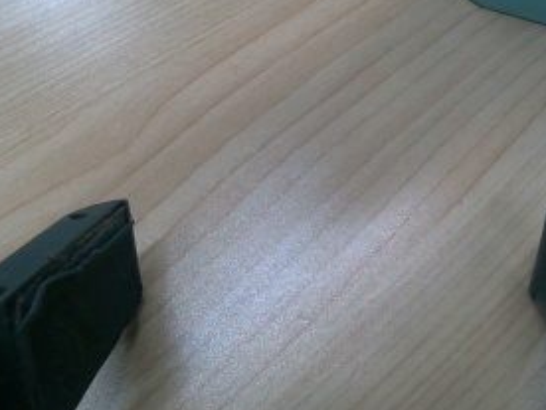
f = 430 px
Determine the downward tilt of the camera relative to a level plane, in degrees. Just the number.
63

